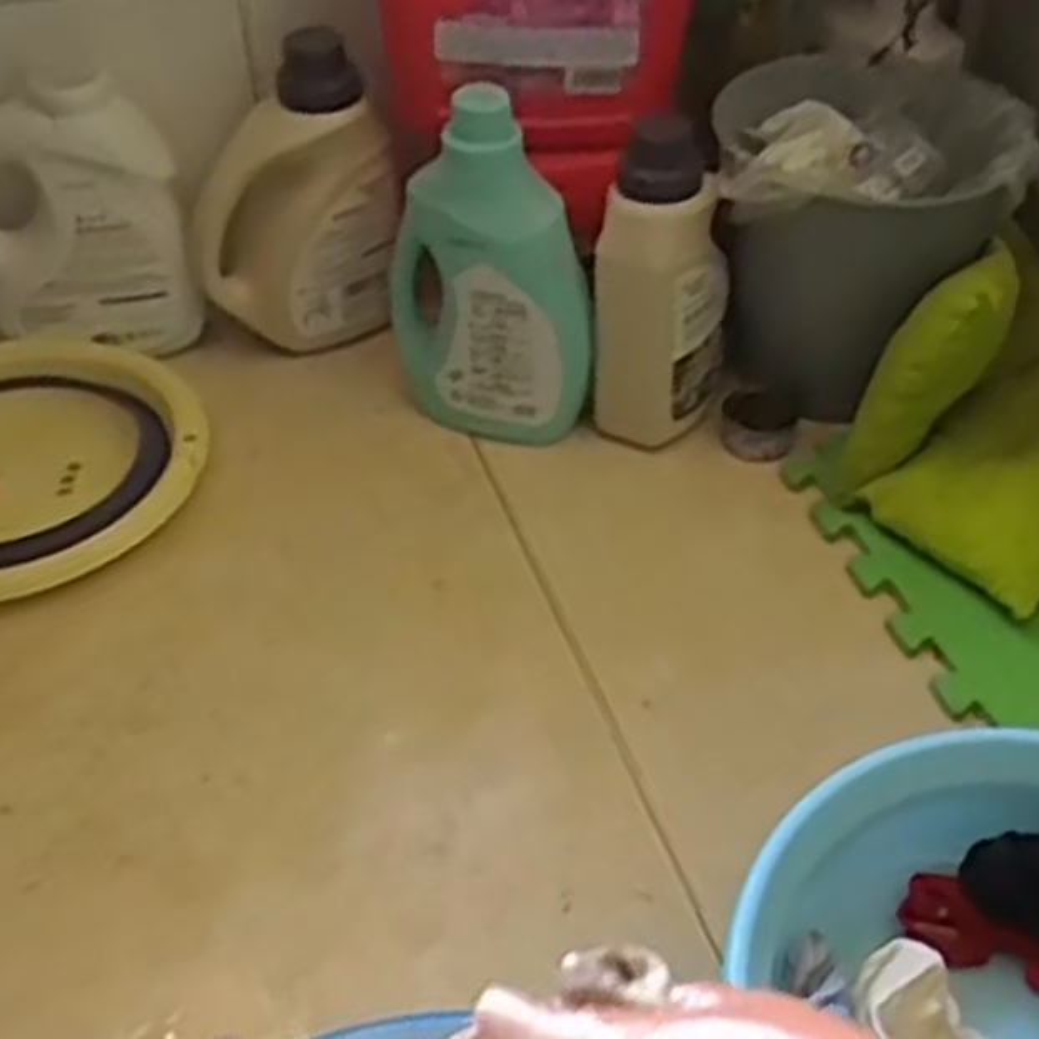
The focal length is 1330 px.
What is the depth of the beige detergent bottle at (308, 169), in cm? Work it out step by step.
Edge pixels: (298, 28), (296, 353)
Physical size ≈ 28.4 cm
Apparent size = √((298 − 296)² + (353 − 28)²) = 325 px
Distance from the camera = focal length × physical size ÷ apparent size = 1330 × 28.4 ÷ 325 = 116.2 cm
